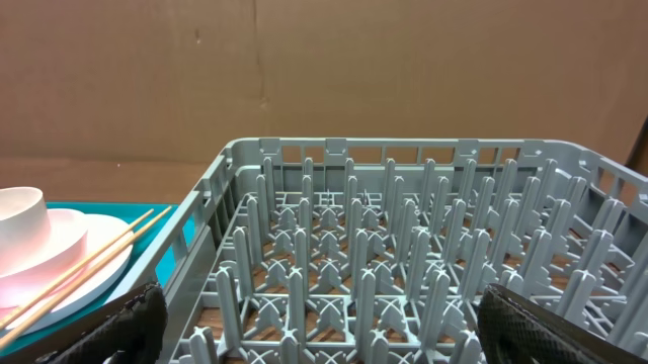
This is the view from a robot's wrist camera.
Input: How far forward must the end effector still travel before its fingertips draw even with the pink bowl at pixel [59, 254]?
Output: 17.5 cm
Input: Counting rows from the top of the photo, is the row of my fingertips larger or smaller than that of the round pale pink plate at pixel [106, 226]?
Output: Larger
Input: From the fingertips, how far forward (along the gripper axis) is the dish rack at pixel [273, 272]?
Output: 18.9 cm
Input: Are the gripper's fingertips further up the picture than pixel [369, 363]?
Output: Yes
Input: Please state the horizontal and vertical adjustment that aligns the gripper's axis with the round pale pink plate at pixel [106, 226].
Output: Left 26.2 cm, down 14.5 cm
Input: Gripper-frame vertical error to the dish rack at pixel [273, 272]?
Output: Down 14.9 cm
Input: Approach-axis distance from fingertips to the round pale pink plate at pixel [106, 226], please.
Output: 26.3 cm
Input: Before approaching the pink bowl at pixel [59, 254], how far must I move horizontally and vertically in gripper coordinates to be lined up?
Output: Left 24.7 cm, down 11.8 cm
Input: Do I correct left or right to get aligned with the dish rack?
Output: Left
